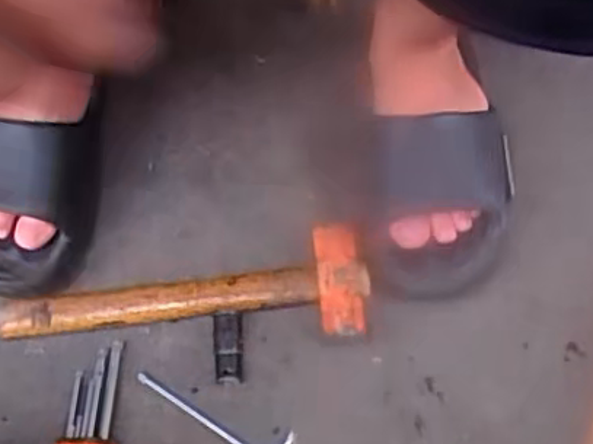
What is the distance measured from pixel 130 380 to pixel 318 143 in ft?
0.829

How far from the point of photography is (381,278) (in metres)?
0.677

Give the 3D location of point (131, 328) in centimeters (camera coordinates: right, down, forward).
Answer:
(-13.6, 8.8, 67.3)

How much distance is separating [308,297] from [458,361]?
0.431 feet

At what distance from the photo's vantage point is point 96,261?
2.277 ft

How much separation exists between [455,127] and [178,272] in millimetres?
263

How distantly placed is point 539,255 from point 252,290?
0.241 m

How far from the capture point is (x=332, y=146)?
0.700 m

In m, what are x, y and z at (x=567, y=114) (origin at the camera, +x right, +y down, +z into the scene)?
(0.235, -0.094, 0.714)

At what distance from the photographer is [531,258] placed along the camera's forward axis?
2.252 feet

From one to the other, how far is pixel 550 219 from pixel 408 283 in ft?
0.439

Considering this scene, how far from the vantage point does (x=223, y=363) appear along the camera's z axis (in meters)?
0.656

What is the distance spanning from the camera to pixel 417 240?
673 mm

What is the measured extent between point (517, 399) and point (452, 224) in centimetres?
14.5

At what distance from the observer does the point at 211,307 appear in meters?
0.665

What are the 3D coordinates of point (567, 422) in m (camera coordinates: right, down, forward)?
(0.208, 0.154, 0.640)

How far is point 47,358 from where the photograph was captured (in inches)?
26.50

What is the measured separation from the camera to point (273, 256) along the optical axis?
0.691 m

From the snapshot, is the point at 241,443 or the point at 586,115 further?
the point at 586,115
